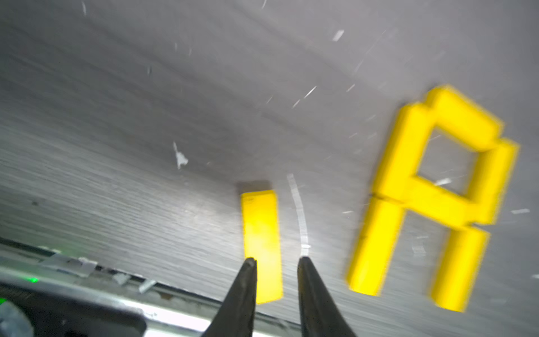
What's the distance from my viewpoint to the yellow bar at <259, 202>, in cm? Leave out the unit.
15.0
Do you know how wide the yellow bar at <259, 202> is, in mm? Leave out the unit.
29
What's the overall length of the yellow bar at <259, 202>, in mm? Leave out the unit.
88
